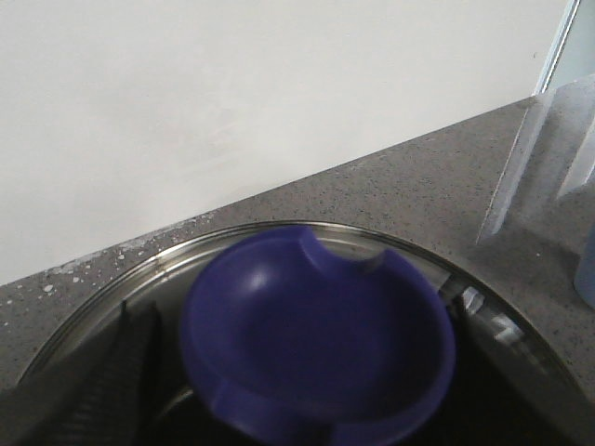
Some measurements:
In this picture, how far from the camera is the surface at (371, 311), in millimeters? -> 114 mm
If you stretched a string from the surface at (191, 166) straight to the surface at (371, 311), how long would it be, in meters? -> 0.310 m
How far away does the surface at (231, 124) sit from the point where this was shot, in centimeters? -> 39.9 cm
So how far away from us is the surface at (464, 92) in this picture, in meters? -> 0.587 m
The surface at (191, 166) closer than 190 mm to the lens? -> no
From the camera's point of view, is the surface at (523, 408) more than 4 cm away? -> yes
